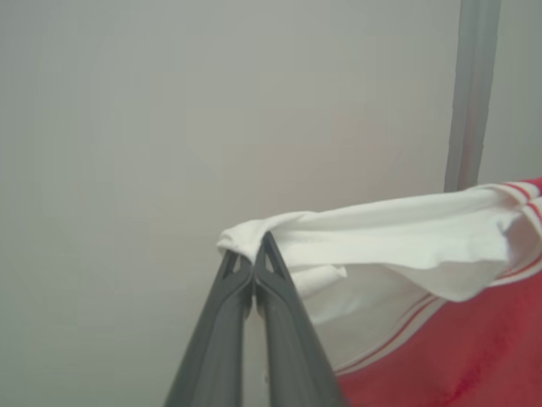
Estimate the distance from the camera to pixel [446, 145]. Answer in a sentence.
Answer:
From where the picture was taken, pixel [446, 145] is about 39.2cm away.
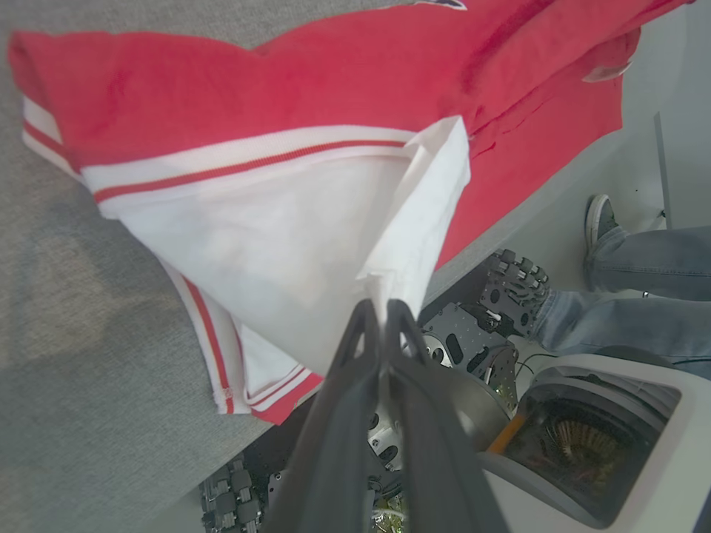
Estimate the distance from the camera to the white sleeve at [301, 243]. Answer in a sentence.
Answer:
From where the picture was taken, the white sleeve at [301, 243] is about 15.6cm away.
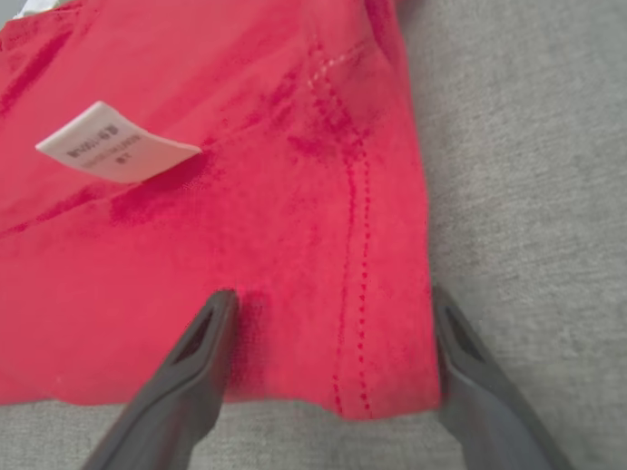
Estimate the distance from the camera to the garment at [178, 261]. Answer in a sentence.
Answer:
From where the picture was taken, the garment at [178, 261] is about 13.0cm away.
